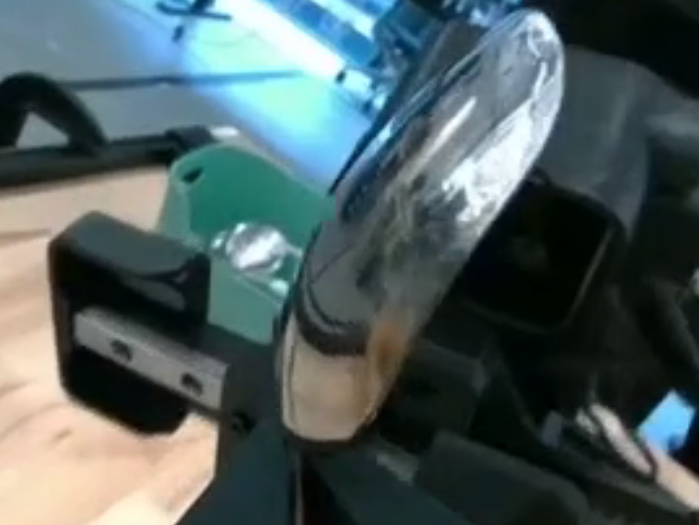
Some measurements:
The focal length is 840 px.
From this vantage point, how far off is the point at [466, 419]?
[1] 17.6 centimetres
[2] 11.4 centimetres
[1]
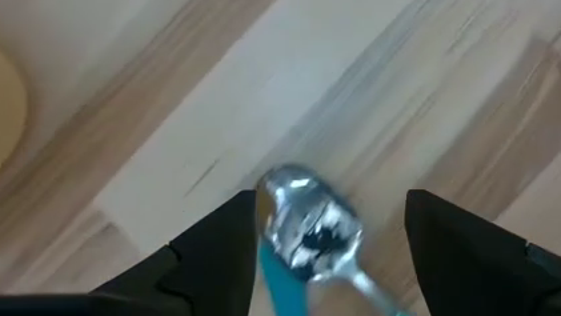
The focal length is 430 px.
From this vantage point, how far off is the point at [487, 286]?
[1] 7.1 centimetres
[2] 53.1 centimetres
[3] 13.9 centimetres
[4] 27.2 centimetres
[1]
